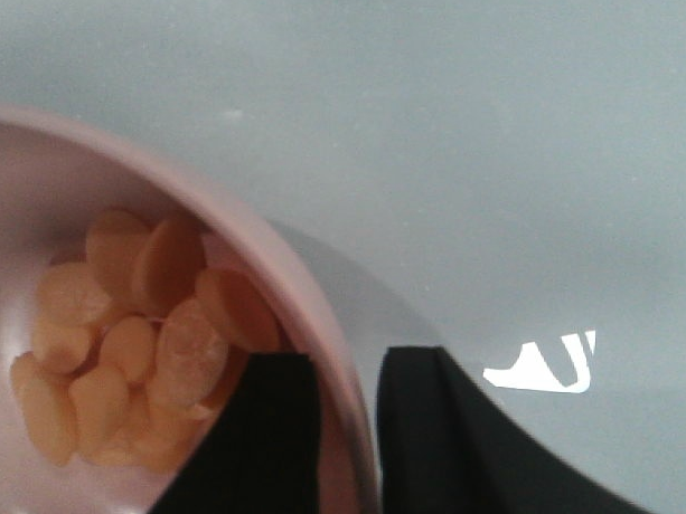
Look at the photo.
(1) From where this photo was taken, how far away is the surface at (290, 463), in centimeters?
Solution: 8.6 cm
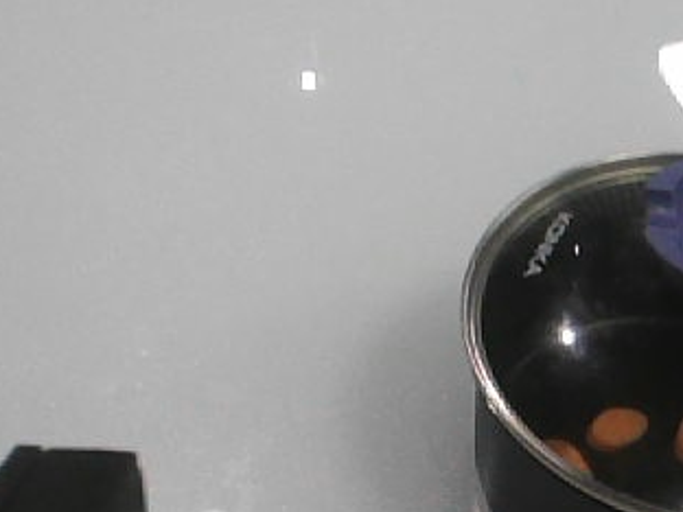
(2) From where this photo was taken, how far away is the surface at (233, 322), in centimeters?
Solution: 50.8 cm
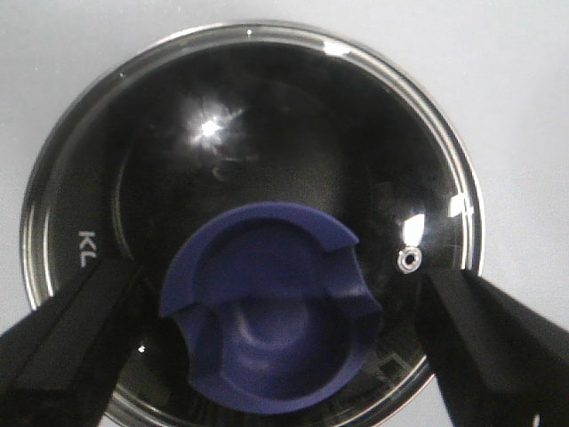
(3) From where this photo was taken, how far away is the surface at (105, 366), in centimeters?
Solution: 8.6 cm
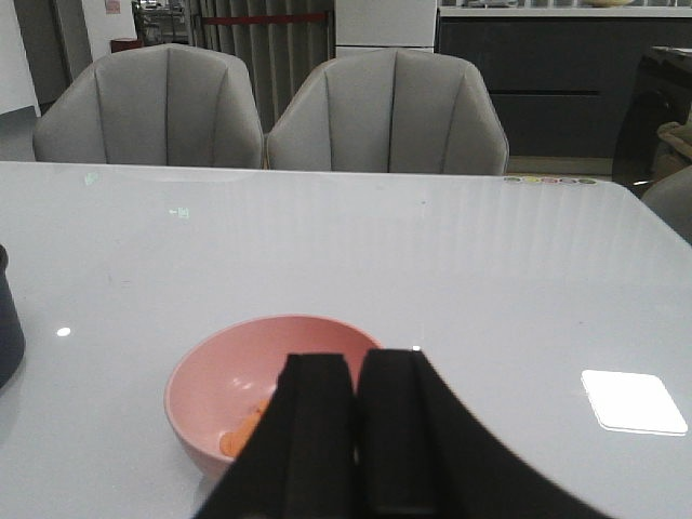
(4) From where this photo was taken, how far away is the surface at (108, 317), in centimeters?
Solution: 49.2 cm
